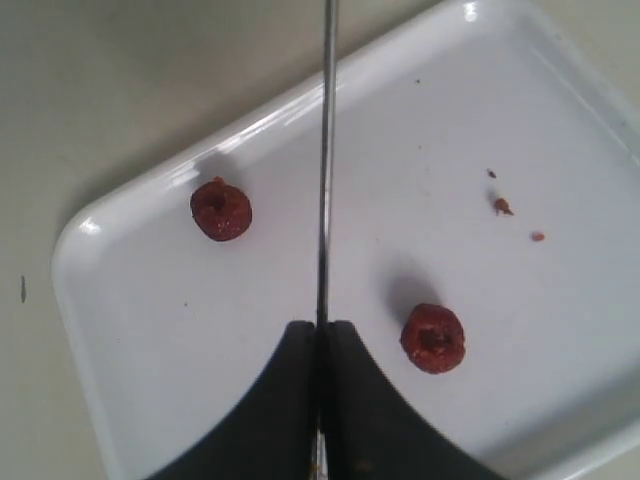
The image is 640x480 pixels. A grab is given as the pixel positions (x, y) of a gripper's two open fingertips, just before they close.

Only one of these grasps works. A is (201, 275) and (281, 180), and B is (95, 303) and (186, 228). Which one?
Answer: A

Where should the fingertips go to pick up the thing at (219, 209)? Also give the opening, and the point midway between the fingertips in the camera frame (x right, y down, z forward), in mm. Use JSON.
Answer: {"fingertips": [[196, 256], [262, 178]], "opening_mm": 46, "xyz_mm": [-40, -1, 224]}

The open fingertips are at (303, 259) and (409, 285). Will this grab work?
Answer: No

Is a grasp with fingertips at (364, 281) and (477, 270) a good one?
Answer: No

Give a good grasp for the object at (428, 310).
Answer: [[373, 329], [496, 352]]

